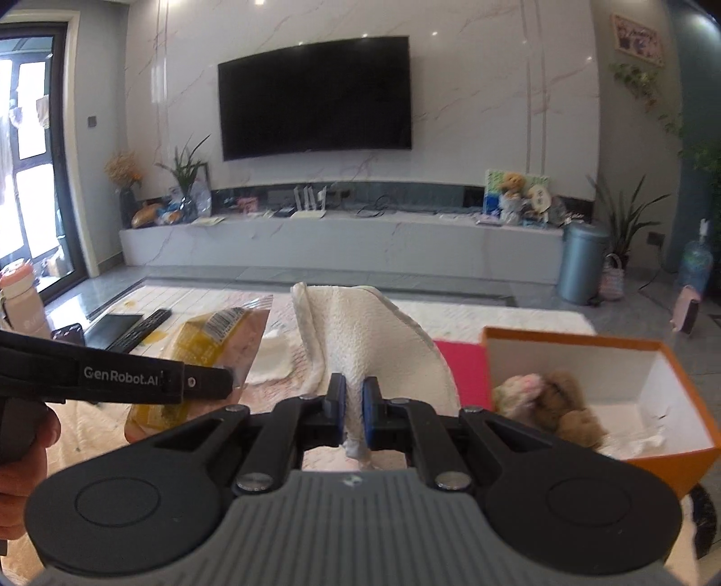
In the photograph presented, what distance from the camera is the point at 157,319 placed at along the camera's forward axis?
0.659 metres

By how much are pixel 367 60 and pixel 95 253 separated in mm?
2455

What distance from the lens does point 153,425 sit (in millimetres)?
134

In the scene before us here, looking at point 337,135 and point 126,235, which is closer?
point 337,135

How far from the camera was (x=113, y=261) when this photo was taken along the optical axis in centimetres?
230.9

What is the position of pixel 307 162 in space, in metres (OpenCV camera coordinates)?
(-0.294, -0.876, 1.950)

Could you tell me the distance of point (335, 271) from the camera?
76.62 inches

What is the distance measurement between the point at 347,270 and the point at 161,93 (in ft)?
6.536

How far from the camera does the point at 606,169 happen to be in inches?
60.95

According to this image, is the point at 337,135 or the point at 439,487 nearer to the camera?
the point at 439,487

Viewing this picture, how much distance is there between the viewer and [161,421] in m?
0.135

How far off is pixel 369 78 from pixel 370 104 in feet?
0.520

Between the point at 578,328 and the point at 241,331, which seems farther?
the point at 578,328

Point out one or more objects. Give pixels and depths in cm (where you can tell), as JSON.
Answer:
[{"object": "plush toy", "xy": [550, 401], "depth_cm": 34.2}, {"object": "grey bin", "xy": [581, 262], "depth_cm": 143.1}, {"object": "white towel", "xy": [365, 334]}, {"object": "orange box", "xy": [572, 345], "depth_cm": 37.2}, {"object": "TV console", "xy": [343, 239], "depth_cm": 187.0}]

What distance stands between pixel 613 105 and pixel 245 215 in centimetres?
250.7

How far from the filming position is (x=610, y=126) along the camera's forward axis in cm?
142.2

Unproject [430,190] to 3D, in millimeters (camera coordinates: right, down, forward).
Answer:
(445, -675, 1893)

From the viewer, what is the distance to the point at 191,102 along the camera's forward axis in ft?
6.139
